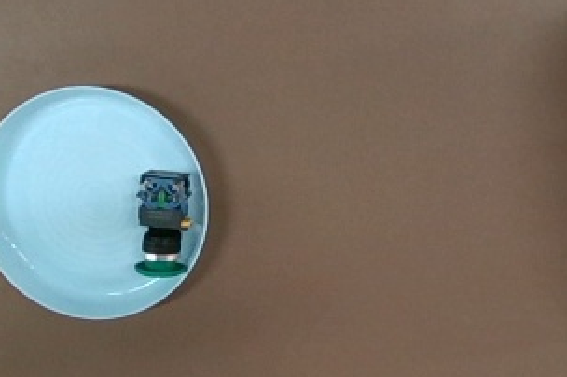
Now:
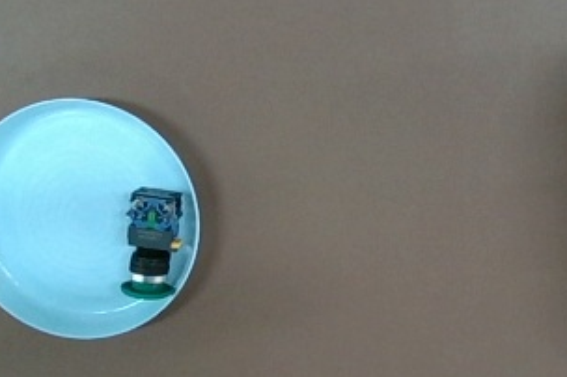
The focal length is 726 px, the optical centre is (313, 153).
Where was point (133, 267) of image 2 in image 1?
[146, 247]
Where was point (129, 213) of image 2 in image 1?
[139, 195]
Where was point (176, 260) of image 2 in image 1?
[187, 238]
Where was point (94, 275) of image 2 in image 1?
[108, 256]
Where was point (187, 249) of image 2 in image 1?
[197, 227]
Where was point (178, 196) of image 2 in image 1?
[186, 177]
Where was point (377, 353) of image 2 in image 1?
[387, 322]
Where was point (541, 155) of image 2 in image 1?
[538, 120]
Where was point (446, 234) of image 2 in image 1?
[449, 201]
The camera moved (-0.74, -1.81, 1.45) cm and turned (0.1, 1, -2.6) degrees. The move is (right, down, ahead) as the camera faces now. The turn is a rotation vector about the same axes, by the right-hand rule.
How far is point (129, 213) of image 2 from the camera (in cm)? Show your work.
In image 1: (139, 195)
Lens distortion: small
Corrected for the turn = (139, 195) rotated by (-0.1, -1, 2.6) degrees = (124, 188)
Parallax in y = 188 − 213 = -25 px
Pixels from centre = 188 − 153 = 35 px
Depth = (focal length × move down − pixels from centre × move ahead) ÷ parallax = (726 × (-1.81) − 35 × 1.45) ÷ (-25) = (-1314.06 − 50.75) ÷ (-25) = -1364.81 ÷ (-25) = 54.6 cm
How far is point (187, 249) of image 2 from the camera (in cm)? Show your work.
In image 1: (197, 227)
Lens distortion: small
Corrected for the turn = (197, 227) rotated by (-0.1, -1, 2.6) degrees = (181, 223)
Parallax in y = 223 − 249 = -26 px
Pixels from centre = 223 − 153 = 70 px
Depth = (focal length × move down − pixels from centre × move ahead) ÷ parallax = (726 × (-1.81) − 70 × 1.45) ÷ (-26) = (-1314.06 − 101.5) ÷ (-26) = -1415.56 ÷ (-26) = 54.4 cm
